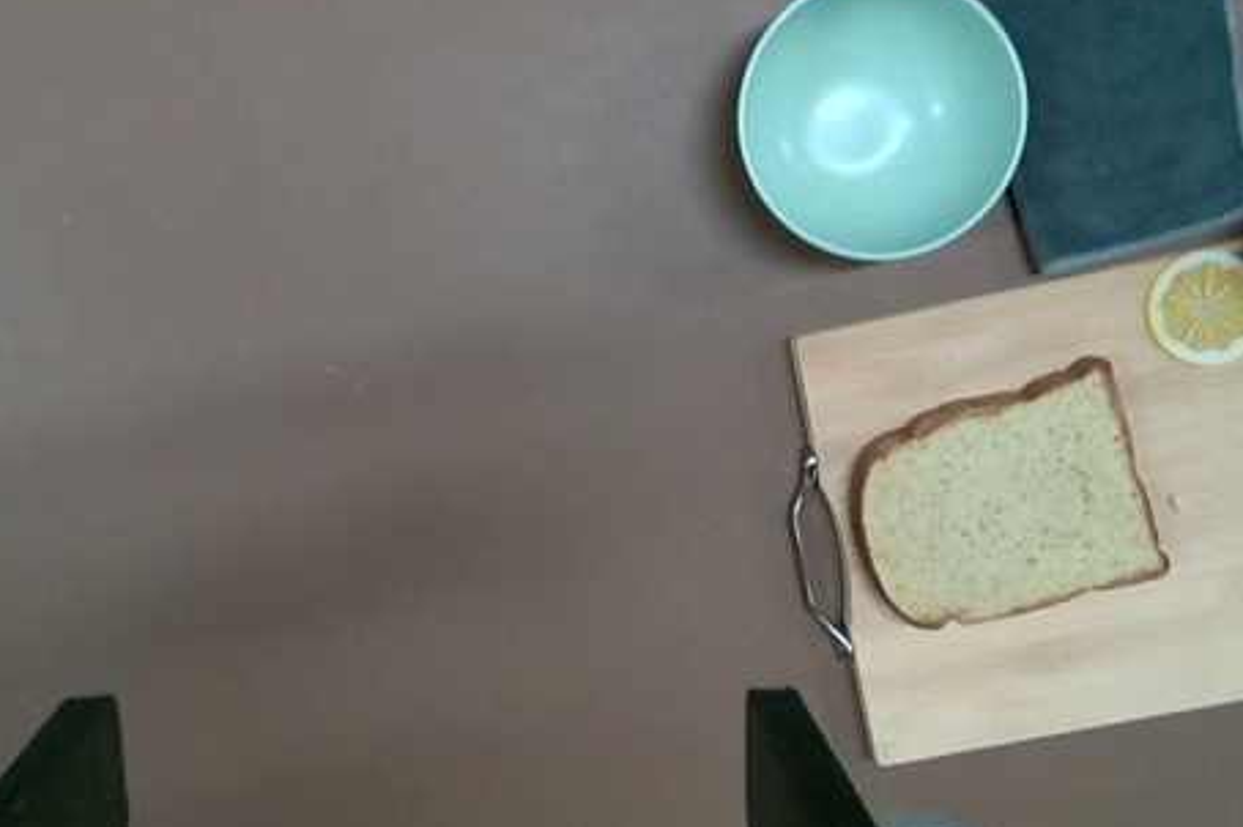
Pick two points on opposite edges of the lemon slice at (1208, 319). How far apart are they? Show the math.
True span ≈ 5.7 cm
Edges: (1208, 250), (1208, 362)
Apparent span = 362 - 250 = 112 px
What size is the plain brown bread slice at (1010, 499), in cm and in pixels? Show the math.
True span ≈ 13.9 cm
Edges: (862, 543), (1135, 463)
Apparent span = √((1135 - 862)² + (543 - 463)²) = 284 px
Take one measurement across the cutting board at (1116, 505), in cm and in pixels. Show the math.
True span ≈ 23.6 cm
Edges: (1072, 277), (1156, 712)
Apparent span = √((1156 - 1072)² + (712 - 277)²) = 443 px
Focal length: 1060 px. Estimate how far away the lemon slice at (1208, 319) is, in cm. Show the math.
Depth = focal length × true span / apparent span = 1060 × 5.7 / 112 = 53.9 cm
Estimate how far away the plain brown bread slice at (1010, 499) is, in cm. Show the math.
Depth = focal length × true span / apparent span = 1060 × 13.9 / 284 = 51.9 cm
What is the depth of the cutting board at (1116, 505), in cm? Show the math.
Depth = focal length × true span / apparent span = 1060 × 23.6 / 443 = 56.5 cm
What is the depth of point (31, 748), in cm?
13.1
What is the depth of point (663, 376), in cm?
55.8
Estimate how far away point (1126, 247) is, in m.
0.54
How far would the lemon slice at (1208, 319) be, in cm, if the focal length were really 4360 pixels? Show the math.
Depth = focal length × true span / apparent span = 4360 × 5.7 / 112 = 221.9 cm
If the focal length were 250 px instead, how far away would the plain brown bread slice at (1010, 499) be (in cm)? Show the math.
Depth = focal length × true span / apparent span = 250 × 13.9 / 284 = 12.2 cm
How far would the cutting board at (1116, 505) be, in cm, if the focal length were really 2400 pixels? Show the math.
Depth = focal length × true span / apparent span = 2400 × 23.6 / 443 = 127.9 cm
